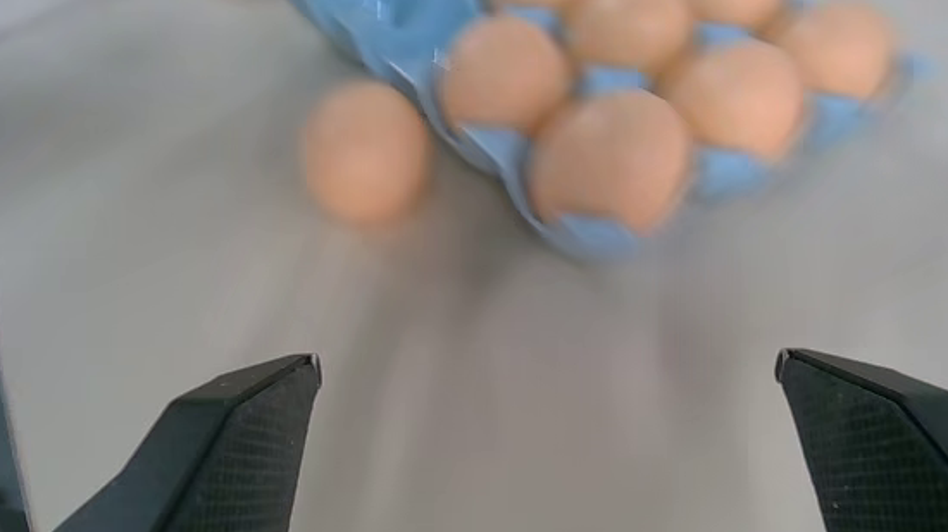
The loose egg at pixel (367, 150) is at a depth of 0.200 m.
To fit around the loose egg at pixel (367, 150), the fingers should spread 0.039 m.
